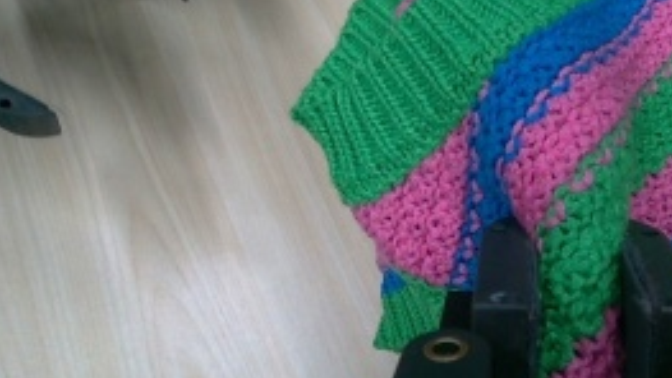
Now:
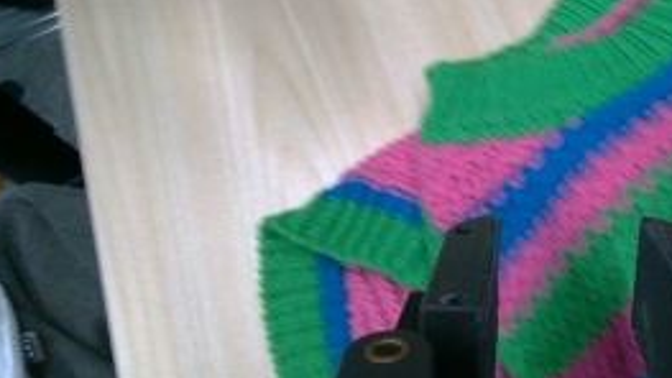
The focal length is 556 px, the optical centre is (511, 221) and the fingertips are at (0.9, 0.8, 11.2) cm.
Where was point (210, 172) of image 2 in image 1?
[95, 310]
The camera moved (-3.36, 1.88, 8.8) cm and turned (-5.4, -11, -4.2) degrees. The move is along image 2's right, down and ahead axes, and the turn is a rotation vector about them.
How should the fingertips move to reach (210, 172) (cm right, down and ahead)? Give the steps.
In image 1: (95, 310)
Lens distortion: small
With the camera's turn undone = (95, 310) rotated by (5.4, 11, 4.2) degrees = (242, 227)
Parallax in y = 227 - 172 = 55 px
Pixels from centre = 227 - 221 = 6 px
Depth = (focal length * move down - pixels from centre * move ahead) / parallax = (556 * 1.88 - 6 * 8.8) / 55 = (1045.28 - 52.8) / 55 = 992.48 / 55 = 18.0 cm
Right of the camera = (x - centre x) * depth / focal length = (210 - 511) * 18.0 / 556 = -9.7 cm
Down from the camera = (y - centre y) * depth / focal length = (172 - 221) * 18.0 / 556 = -1.6 cm
From the fingertips = (right, down, depth) - fingertips = (-9.7, -1.6, 18.0) - (0.9, 0.8, 11.2) = (-10.6, -2.4, 6.8) cm
Would the fingertips close on that exact spot? no
